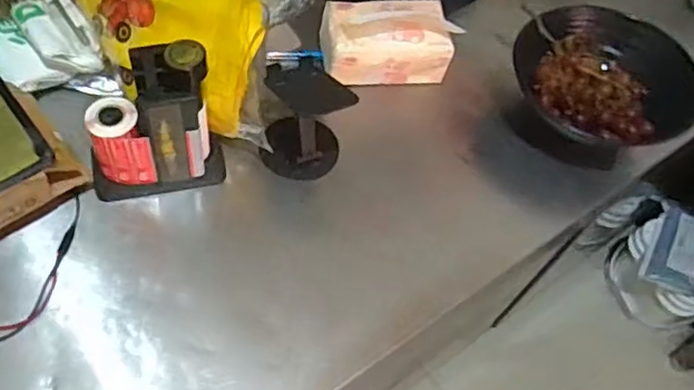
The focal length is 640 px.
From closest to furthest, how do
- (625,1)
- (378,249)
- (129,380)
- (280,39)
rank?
1. (129,380)
2. (378,249)
3. (280,39)
4. (625,1)

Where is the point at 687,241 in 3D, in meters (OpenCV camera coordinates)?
(0.691, 0.098, 1.445)

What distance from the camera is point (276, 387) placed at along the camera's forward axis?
0.607 metres

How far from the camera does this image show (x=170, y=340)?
60.7 centimetres

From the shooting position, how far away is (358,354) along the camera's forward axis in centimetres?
62.5

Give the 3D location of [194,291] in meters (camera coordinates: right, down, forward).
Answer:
(-0.157, 0.099, 0.634)

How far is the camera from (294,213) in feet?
2.452

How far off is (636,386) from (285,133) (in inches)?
47.14

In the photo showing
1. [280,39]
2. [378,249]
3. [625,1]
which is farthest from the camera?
[625,1]

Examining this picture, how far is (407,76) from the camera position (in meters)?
0.784

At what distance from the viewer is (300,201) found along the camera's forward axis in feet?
2.454

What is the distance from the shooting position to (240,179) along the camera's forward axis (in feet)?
2.391

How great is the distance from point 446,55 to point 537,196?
19.4 centimetres

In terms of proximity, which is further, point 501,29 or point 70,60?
point 501,29

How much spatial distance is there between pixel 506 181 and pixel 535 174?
1.27 inches

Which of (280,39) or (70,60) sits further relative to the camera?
(280,39)

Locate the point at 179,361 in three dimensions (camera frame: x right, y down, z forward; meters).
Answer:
(-0.163, 0.162, 0.598)

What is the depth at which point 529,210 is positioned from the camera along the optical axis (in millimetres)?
765

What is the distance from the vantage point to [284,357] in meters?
0.619

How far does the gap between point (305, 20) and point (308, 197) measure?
0.240 metres

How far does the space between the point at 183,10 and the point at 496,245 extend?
432 mm

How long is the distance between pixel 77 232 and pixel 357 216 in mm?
344
